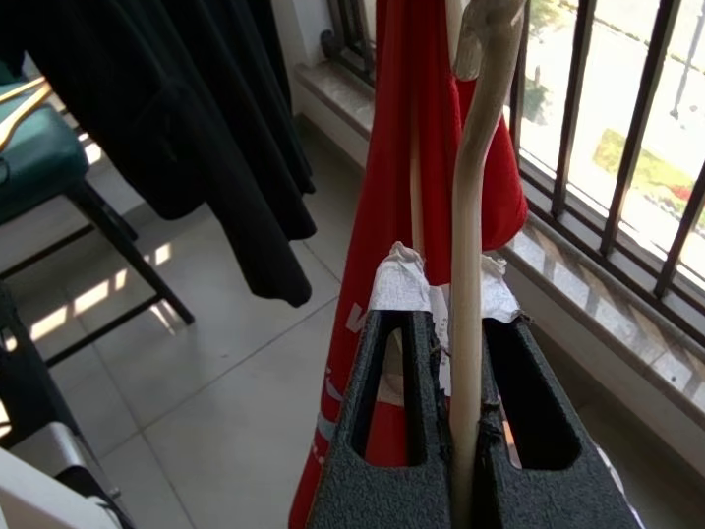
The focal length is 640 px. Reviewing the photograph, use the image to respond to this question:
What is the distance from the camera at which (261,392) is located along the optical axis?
1583 mm

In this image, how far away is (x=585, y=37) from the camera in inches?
40.15

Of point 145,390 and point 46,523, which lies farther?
point 145,390

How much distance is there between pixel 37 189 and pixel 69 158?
82mm

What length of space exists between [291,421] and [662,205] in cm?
93.8

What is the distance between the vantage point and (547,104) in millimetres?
1223

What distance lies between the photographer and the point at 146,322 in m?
1.801

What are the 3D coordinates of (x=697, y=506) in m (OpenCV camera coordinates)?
(0.678, 0.476, 1.190)

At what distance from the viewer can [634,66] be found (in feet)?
3.234

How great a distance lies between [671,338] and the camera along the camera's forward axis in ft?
3.758

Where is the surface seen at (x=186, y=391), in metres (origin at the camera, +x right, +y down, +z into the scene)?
(-0.421, 0.325, 1.624)

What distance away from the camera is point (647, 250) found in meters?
1.187

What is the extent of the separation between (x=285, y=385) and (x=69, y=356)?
63.5 cm

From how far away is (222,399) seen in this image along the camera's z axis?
1590mm

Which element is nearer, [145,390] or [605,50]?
[605,50]

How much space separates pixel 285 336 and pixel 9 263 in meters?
0.899

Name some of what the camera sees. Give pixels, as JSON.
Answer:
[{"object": "hanger", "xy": [462, 264]}]

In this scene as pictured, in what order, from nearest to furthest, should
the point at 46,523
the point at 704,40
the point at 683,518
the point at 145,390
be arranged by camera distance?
the point at 46,523 → the point at 704,40 → the point at 683,518 → the point at 145,390
